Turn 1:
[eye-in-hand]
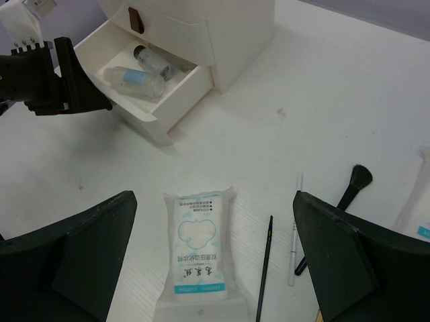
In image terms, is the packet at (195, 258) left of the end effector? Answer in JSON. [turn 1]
{"answer": true}

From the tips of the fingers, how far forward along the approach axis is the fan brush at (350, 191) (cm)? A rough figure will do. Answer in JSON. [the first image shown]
{"answer_cm": 12}

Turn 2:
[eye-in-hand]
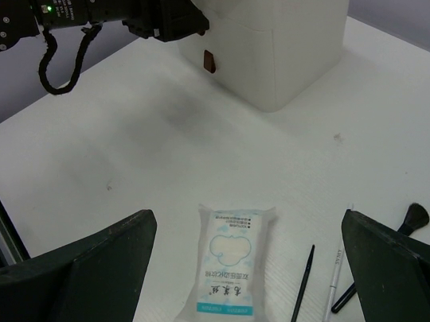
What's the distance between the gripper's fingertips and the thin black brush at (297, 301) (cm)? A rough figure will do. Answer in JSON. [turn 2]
{"answer_cm": 25}

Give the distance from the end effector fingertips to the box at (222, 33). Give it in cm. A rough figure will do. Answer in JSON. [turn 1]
{"answer_cm": 31}

